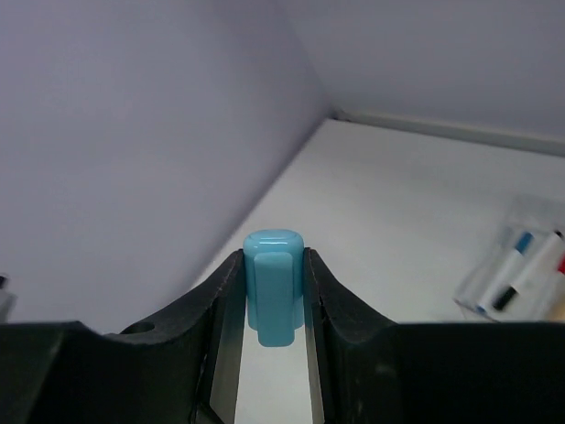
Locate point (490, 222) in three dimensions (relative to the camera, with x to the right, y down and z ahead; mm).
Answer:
(282, 15, 483)

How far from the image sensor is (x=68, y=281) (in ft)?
1.906

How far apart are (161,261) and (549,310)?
593 millimetres

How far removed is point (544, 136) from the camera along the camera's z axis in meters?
0.532

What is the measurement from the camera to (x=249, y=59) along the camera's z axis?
0.673 meters

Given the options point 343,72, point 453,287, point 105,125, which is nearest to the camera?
point 453,287

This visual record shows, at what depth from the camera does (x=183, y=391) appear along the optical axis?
6.0 cm

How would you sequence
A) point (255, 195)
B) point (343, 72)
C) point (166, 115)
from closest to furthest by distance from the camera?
point (166, 115) < point (343, 72) < point (255, 195)

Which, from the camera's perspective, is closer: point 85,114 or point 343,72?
point 85,114

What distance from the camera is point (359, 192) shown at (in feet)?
2.074

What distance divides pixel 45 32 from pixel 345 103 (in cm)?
54.9

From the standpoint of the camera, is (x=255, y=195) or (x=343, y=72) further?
(x=255, y=195)

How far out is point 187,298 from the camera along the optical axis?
95 mm

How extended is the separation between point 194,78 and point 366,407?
0.646 m

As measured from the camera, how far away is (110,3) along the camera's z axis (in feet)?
1.669

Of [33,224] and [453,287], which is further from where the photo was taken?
[33,224]

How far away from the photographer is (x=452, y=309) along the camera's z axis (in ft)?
1.447

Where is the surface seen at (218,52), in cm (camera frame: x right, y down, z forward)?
(-11.2, -27.8, 63.0)

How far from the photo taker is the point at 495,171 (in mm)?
524

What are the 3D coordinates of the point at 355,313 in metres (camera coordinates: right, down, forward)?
(0.017, 0.023, 0.083)

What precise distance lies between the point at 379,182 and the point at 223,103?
0.316m

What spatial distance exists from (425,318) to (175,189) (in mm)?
459

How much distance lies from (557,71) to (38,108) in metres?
0.682
